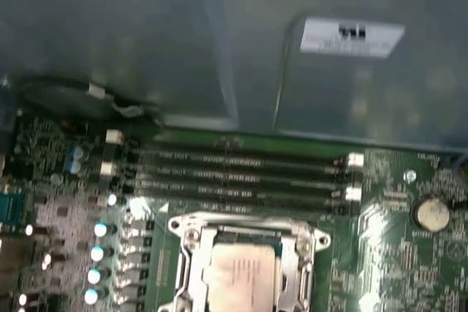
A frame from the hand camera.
### Please say whether the round silver coin battery is too wide for gripper fingers that open to 9 mm. Return a boolean.
true

### I need the cpu at the round silver coin battery. Do I move it left or right in the picture?
right

### Toward which side of the frame must the cpu be moved to get to the green motherboard at <392, 275>? Say left or right.
right

### Taking the round silver coin battery as the starting point, is the cpu up or down in the frame?
down

